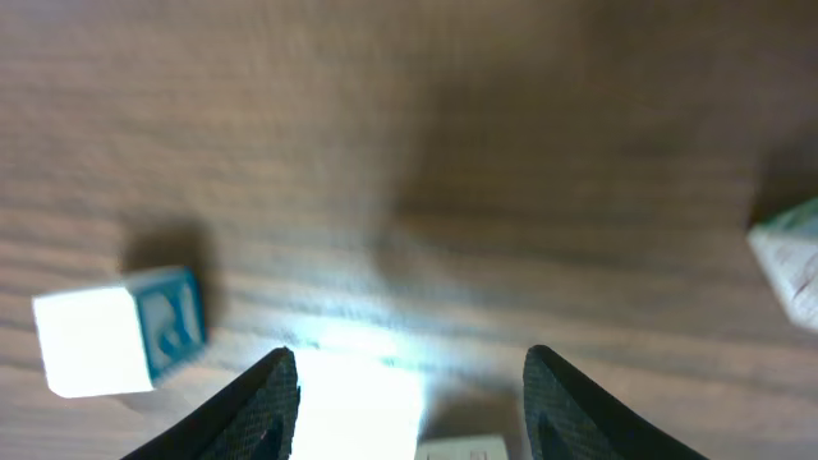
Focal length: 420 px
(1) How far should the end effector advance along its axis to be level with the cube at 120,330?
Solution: 2.1 centimeters
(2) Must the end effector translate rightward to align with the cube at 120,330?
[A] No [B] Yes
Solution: [A] No
